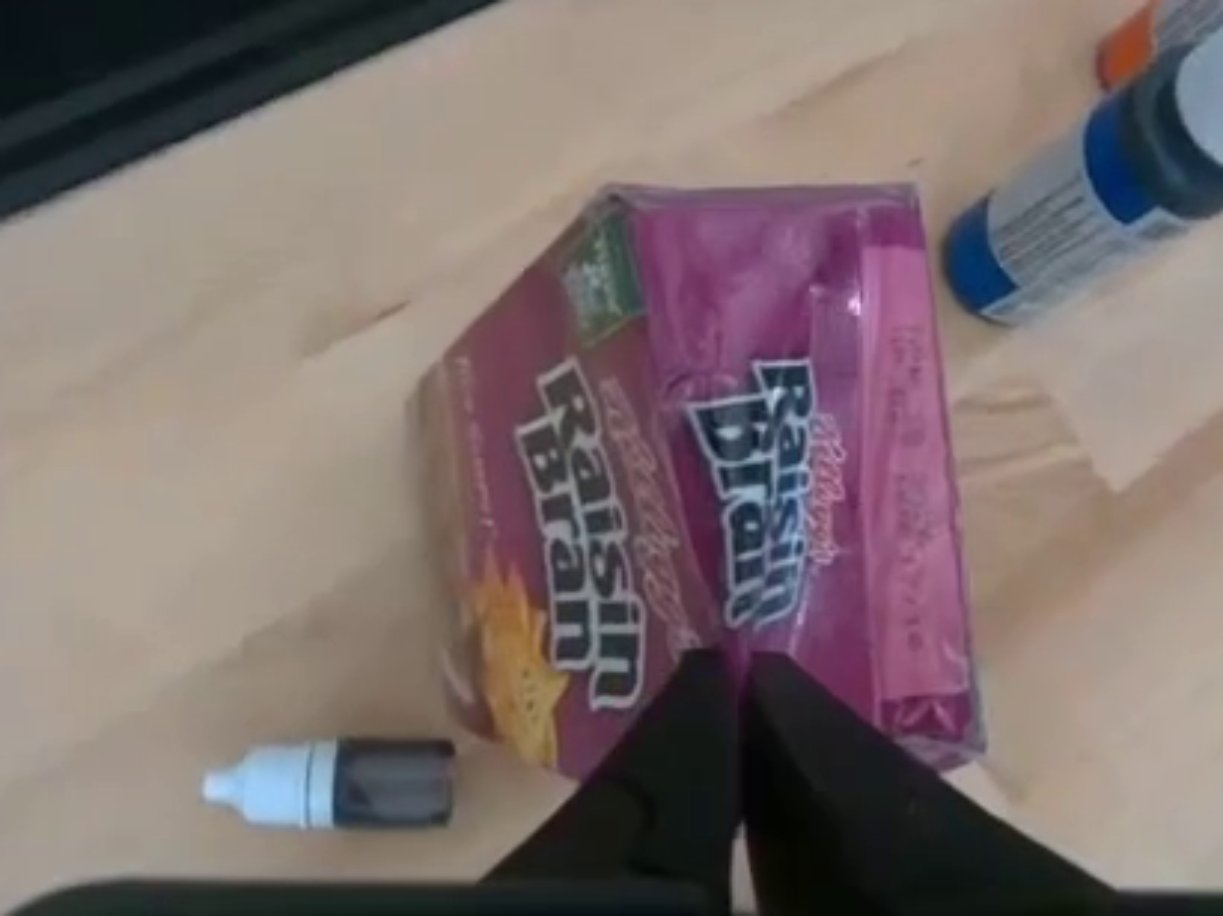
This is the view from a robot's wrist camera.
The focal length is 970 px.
1. If the two vertical halves of the frame changed places, would the white cap at 275,783 be found to the left of the centre line?
(A) no
(B) yes
A
2. Should someone behind the camera, looking the same way, grab the white cap at 275,783 with their left or right hand if they want to reach across their body?
(A) left
(B) right
B
